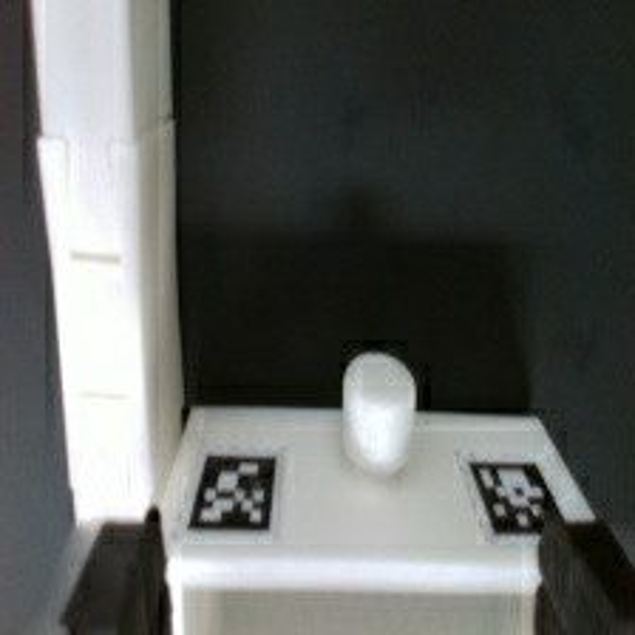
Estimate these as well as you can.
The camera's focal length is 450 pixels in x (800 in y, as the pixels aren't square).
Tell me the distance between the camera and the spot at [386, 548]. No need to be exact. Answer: About 0.11 m
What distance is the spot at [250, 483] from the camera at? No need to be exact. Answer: About 0.12 m
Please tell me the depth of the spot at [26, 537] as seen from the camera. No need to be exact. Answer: About 0.15 m
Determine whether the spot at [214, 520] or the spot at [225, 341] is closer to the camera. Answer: The spot at [214, 520]
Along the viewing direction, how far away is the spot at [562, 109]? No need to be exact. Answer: About 0.13 m
